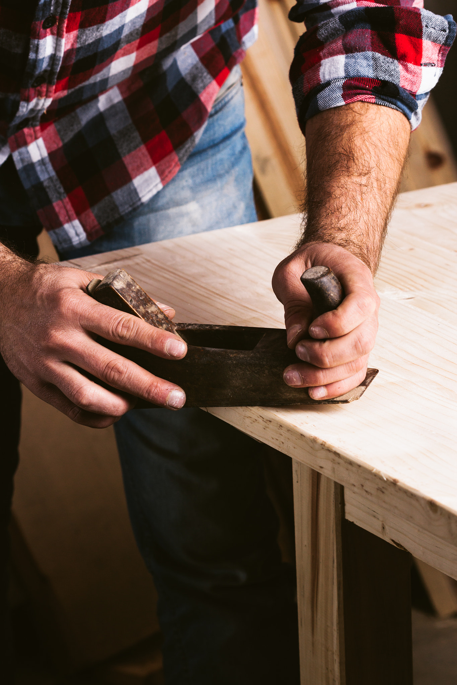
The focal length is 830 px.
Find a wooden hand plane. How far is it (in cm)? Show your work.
Position in the image: (223, 349)
Edges: (87, 291), (375, 375)
Apparent size = sqrt((375 - 87)^2 + (375 - 291)^2) = 300 px
Physical size: about 22.0 cm
Distance from the camera = focal length * physical size / apparent size = 830 * 22.0 / 300 = 60.9 cm
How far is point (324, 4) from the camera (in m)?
0.834
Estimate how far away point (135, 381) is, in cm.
61.2
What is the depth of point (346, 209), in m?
0.730
